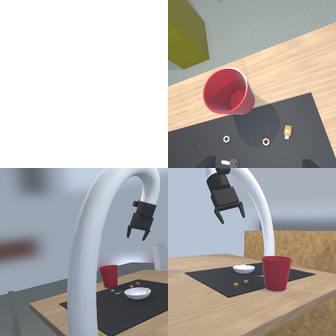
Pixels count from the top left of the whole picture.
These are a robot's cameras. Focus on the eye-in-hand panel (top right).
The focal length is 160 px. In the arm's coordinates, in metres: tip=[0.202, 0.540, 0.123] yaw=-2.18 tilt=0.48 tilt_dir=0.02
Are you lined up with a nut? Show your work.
Nut: pixel (264, 142)
Where the gripper would land: (285, 151)
Error right in the image: about -0.042 m
Error up in the image: about 0.015 m
Image right, in the arm's axes = (cos(yaw), sin(yaw)) = (cos(-2.18), sin(-2.18)) = (-0.572, -0.820)
Image up, in the arm's axes = (-sin(yaw), cos(yaw)) = (0.820, -0.572)
Move = error right * image right + error up * image up = -0.042 * (-0.572, -0.820) + 0.015 * (0.820, -0.572) = (0.036, 0.026) m
Goal = tip + move = (0.202, 0.540) + (0.036, 0.026) = (0.238, 0.566) m
Distance to move = sqrt(0.036^2 + 0.026^2) = 0.044 m
Lined up (within 0.02 m)? 0.044 >= 0.02, so no
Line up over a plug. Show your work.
Plug: pixel (287, 131)
Where the gripper would land: (285, 151)
Error right in the image: about 0.006 m
Error up in the image: about 0.036 m
Image right, in the arm's axes = (cos(yaw), sin(yaw)) = (cos(-2.18), sin(-2.18)) = (-0.572, -0.820)
Image up, in the arm's axes = (-sin(yaw), cos(yaw)) = (0.820, -0.572)
Move = error right * image right + error up * image up = 0.006 * (-0.572, -0.820) + 0.036 * (0.820, -0.572) = (0.026, -0.026) m
Goal = tip + move = (0.202, 0.540) + (0.026, -0.026) = (0.228, 0.514) m
Distance to move = sqrt(0.026^2 + (-0.026)^2) = 0.037 m
Lined up already (within 0.02 m)? 0.037 >= 0.02, so no
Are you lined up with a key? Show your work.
Key: pixel (231, 162)
Where the gripper would land: (285, 151)
Error right in the image: about -0.113 m
Error up in the image: about -0.027 m
Image right, in the arm's axes = (cos(yaw), sin(yaw)) = (cos(-2.18), sin(-2.18)) = (-0.572, -0.820)
Image up, in the arm's axes = (-sin(yaw), cos(yaw)) = (0.820, -0.572)
Move = error right * image right + error up * image up = -0.113 * (-0.572, -0.820) + (-0.027) * (0.820, -0.572) = (0.042, 0.108) m
Goal = tip + move = (0.202, 0.540) + (0.042, 0.108) = (0.244, 0.648) m
Distance to move = sqrt(0.042^2 + 0.108^2) = 0.116 m
Lined up (within 0.02 m)? 0.116 >= 0.02, so no
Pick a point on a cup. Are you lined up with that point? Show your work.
Cup: pixel (228, 92)
Where the gripper would land: (285, 151)
Error right in the image: about -0.124 m
Error up in the image: about 0.122 m
Image right, in the arm's axes = (cos(yaw), sin(yaw)) = (cos(-2.18), sin(-2.18)) = (-0.572, -0.820)
Image up, in the arm's axes = (-sin(yaw), cos(yaw)) = (0.820, -0.572)
Move = error right * image right + error up * image up = -0.124 * (-0.572, -0.820) + 0.122 * (0.820, -0.572) = (0.171, 0.032) m
Goal = tip + move = (0.202, 0.540) + (0.171, 0.032) = (0.373, 0.572) m
Distance to move = sqrt(0.171^2 + 0.032^2) = 0.174 m
Lined up (within 0.02 m)? 0.174 >= 0.02, so no
